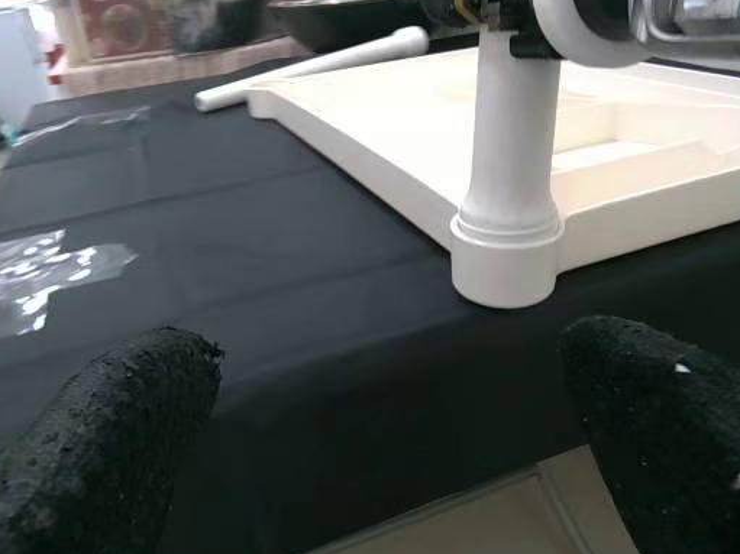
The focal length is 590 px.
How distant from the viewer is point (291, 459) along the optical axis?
28.1cm

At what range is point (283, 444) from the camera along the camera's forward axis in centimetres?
27.7

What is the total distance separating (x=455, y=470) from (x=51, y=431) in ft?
0.92

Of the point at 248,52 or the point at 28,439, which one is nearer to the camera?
the point at 28,439

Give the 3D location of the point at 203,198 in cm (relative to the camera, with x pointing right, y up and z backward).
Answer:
(-14.0, 6.5, -48.6)

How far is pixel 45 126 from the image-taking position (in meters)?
0.77

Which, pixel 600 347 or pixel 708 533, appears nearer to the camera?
pixel 708 533

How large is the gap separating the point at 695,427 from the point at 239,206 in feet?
1.39

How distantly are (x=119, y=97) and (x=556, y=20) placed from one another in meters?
0.83

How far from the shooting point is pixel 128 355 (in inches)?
3.10

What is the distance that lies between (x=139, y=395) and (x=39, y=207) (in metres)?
0.51

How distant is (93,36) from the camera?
120.2 cm

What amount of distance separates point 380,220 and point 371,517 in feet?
0.66

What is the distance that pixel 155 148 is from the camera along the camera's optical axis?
629 mm

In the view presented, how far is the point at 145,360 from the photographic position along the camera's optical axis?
79 mm

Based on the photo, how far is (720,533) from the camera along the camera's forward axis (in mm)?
66

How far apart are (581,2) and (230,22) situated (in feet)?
4.06

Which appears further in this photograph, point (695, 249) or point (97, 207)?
point (97, 207)

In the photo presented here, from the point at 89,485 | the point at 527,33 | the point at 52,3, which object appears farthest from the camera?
the point at 52,3

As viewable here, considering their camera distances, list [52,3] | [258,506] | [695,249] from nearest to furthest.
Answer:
1. [258,506]
2. [695,249]
3. [52,3]

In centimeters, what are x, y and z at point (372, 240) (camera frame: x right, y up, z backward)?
(0.1, 2.4, -39.0)

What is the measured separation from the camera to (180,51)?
1.25 metres

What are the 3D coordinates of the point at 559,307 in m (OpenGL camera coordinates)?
(0.098, -0.016, -0.309)
